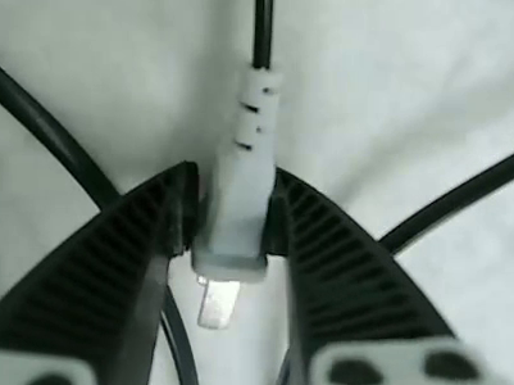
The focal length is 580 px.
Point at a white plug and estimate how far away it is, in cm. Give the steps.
Position in the image: (227, 248)
Endpoints: (208, 196), (268, 201)
Size in the image = √((268 - 208)² + (201 - 196)²) = 60 px
Physical size ≈ 1.2 cm
Distance = focal length × physical size / size in the image = 580 × 1.2 / 60 = 11.6 cm
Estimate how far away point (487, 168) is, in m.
0.12
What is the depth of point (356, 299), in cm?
8.8
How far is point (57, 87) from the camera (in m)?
0.11
